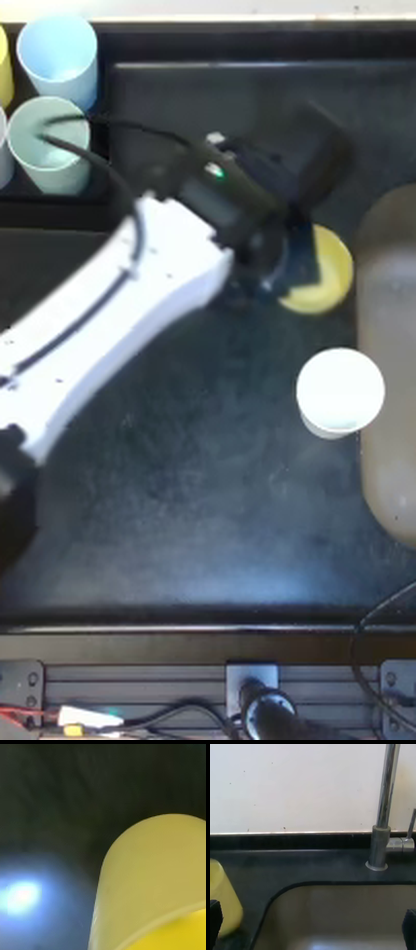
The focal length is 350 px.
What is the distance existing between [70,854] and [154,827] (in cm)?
4.0

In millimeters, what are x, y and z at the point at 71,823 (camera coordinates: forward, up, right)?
(161, 11, -15)

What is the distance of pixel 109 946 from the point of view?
3.10 inches

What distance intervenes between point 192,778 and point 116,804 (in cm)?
4.0

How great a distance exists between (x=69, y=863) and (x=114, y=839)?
2.4 cm

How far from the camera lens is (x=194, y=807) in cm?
17.9

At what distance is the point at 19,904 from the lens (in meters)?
0.16

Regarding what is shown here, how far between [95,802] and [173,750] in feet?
0.14

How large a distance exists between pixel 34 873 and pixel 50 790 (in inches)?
1.52

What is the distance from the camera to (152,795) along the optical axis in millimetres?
171

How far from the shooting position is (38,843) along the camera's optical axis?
158 millimetres

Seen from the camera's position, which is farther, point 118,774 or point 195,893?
point 118,774

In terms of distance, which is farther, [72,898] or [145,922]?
[72,898]

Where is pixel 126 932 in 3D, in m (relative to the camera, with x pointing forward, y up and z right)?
(0.078, -0.019, 0.005)

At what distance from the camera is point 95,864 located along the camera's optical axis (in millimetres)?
169

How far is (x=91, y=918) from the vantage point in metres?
0.17

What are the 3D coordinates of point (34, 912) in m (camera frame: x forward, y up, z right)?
(0.165, -0.032, -0.034)

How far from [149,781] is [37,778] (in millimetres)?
53

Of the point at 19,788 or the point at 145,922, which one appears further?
the point at 19,788

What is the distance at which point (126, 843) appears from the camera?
151mm

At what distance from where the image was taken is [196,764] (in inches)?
6.88
